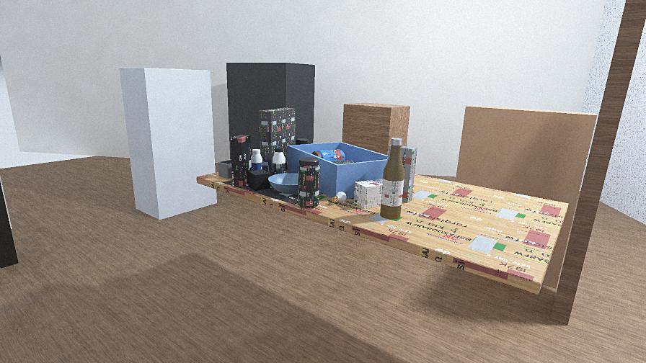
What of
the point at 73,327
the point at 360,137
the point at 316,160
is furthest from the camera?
the point at 360,137

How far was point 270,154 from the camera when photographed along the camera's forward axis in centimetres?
141.4

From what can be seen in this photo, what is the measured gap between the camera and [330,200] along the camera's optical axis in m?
1.19

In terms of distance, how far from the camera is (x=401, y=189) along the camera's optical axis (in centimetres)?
102.7

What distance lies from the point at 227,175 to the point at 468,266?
940 mm

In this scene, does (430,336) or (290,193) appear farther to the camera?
(430,336)

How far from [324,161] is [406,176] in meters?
0.28

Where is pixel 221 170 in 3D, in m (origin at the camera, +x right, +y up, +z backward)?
(-0.399, 0.044, -1.416)

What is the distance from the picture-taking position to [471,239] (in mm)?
926

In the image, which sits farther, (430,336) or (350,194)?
(430,336)

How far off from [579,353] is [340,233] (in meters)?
1.52

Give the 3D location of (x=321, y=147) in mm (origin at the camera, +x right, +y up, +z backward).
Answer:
(-5, 147, -1545)

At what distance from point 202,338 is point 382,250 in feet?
4.21

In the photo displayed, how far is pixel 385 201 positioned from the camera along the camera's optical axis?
3.407ft

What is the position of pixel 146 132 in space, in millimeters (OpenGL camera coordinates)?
(-1297, 358, -2646)

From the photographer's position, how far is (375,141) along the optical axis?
2.51 meters

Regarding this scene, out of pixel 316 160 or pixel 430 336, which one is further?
pixel 430 336

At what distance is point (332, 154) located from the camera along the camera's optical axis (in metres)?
1.44

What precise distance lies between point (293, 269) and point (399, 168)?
1.33m

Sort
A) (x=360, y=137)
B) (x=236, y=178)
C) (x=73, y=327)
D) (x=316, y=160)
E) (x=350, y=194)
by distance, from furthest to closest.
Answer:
(x=360, y=137), (x=73, y=327), (x=236, y=178), (x=350, y=194), (x=316, y=160)

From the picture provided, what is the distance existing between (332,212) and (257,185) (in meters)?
0.32

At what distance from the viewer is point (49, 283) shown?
1924mm

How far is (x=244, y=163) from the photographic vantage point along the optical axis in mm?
1291
